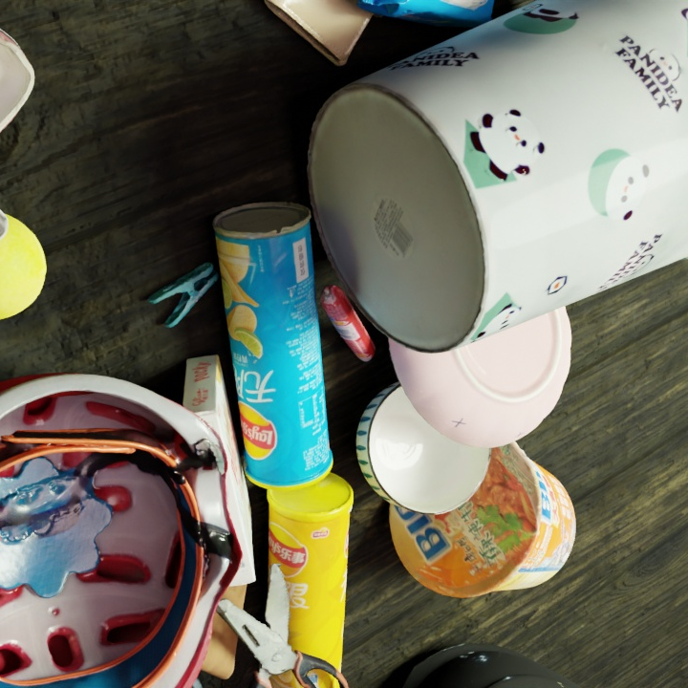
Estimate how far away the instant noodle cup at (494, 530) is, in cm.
80.8
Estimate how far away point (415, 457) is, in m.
0.73
